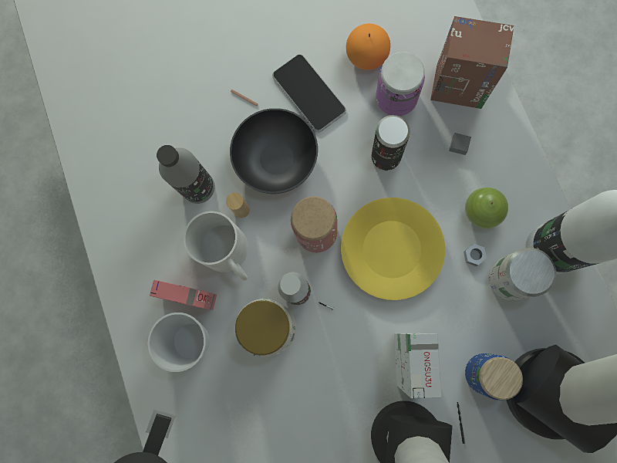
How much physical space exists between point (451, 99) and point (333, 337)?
1.527 feet

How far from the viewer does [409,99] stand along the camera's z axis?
0.944 metres

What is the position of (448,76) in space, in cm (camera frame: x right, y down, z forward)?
(22.7, -25.3, 91.7)

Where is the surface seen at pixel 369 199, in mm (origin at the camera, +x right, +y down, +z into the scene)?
(108, -56, 994)

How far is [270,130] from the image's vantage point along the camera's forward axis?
1.014m

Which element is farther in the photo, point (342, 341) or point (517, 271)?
point (342, 341)

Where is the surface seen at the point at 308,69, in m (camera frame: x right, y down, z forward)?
(0.001, -0.296, 1.034)

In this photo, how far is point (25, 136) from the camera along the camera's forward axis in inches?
68.41

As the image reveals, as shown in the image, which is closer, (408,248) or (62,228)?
(408,248)

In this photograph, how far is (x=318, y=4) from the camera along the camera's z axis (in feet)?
3.494

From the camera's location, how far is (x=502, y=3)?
1.732 m

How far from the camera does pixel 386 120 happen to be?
87.7 centimetres

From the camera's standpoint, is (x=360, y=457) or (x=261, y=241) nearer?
(x=360, y=457)

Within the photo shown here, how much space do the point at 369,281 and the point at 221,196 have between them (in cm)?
30.1

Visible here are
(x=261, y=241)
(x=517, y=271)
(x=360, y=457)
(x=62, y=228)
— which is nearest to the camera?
(x=517, y=271)

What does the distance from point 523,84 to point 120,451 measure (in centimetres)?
156.5

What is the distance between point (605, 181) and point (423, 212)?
3.055ft

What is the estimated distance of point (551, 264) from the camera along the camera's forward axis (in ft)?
2.785

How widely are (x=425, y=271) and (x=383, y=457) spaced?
306mm

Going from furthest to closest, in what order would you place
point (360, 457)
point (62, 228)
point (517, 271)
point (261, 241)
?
1. point (62, 228)
2. point (261, 241)
3. point (360, 457)
4. point (517, 271)

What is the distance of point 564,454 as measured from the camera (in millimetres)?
903

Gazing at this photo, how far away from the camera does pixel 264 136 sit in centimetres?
101.7

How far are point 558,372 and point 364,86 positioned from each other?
578 millimetres
